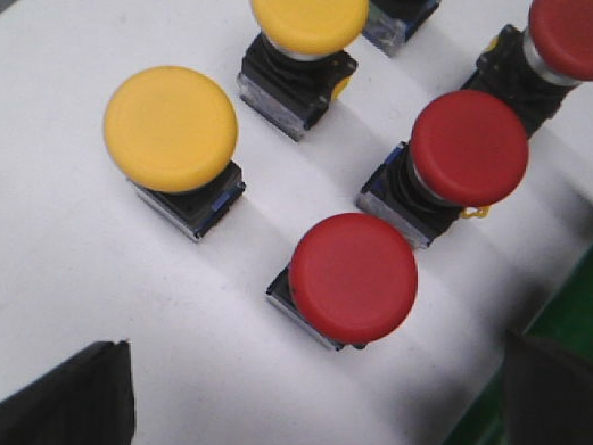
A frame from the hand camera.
Question: If the photo is trimmed a little at a time from the top, which of the yellow button at pixel (171, 124) or the red button at pixel (353, 272) gets cut off first?
Answer: The yellow button

Question: If the yellow button at pixel (171, 124) were pushed sideways toward the image's nearest edge, would it go right or left?
Answer: Left

Question: Measuring horizontal pixel position from the image's left edge, is the red button at pixel (353, 272) nearer to that edge than the yellow button at pixel (171, 124)?
Answer: No

